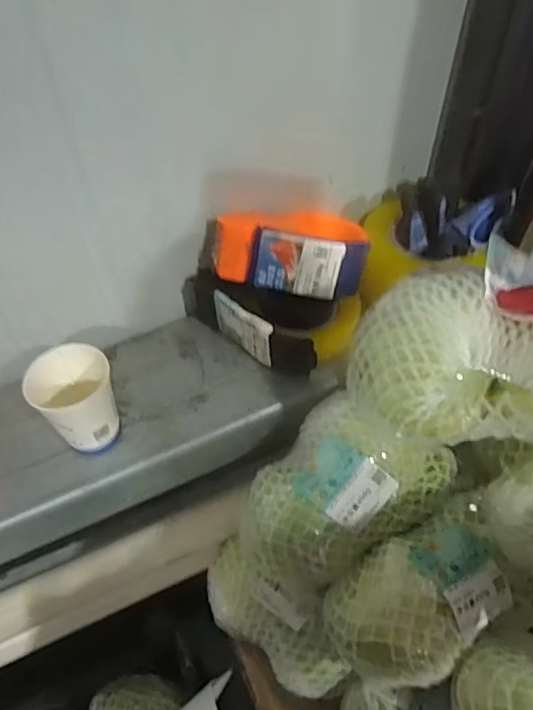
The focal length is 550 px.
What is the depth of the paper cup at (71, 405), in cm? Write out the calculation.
Edge pixels: (75, 342), (75, 451)
Physical size ≈ 9.9 cm
Apparent size = 451 − 342 = 109 px
Distance from the camera = focal length × physical size ÷ apparent size = 550 × 9.9 ÷ 109 = 50.0 cm
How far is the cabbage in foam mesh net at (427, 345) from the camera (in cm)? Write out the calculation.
Edge pixels: (445, 266), (445, 445)
Physical size ≈ 13.9 cm
Apparent size = 445 − 266 = 179 px
Distance from the camera = focal length × physical size ÷ apparent size = 550 × 13.9 ÷ 179 = 42.7 cm
